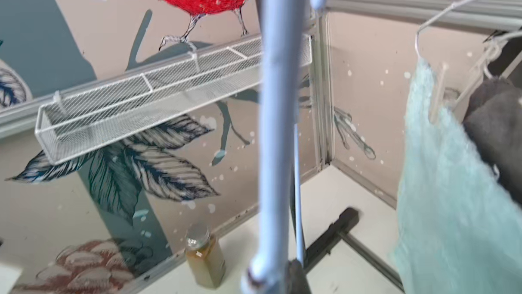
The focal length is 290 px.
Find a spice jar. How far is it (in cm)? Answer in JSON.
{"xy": [202, 251], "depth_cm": 51.2}
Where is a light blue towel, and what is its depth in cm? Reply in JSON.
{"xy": [478, 287], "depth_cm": 21.0}
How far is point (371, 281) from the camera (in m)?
0.519
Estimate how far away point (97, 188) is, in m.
0.536
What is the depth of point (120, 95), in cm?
46.5
